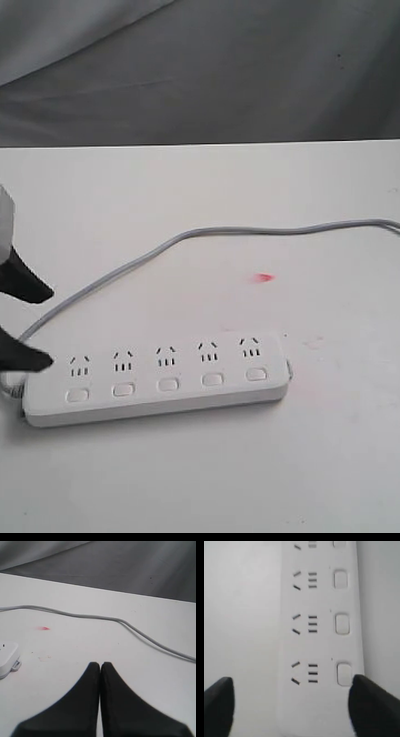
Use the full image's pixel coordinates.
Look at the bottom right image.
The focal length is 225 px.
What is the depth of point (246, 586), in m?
0.241
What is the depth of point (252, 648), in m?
0.221
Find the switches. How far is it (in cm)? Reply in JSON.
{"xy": [342, 623], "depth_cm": 18.0}
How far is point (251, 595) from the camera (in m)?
0.237
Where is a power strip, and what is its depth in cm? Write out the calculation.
Position in the image: (320, 651)
Endpoints: (281, 640), (361, 643)
Apparent size = √((361 - 281)² + (643 - 640)²) = 80 px
Real size ≈ 6.4 cm
Distance from the camera = focal length × real size / apparent size = 225 × 6.4 / 80 = 18.0 cm
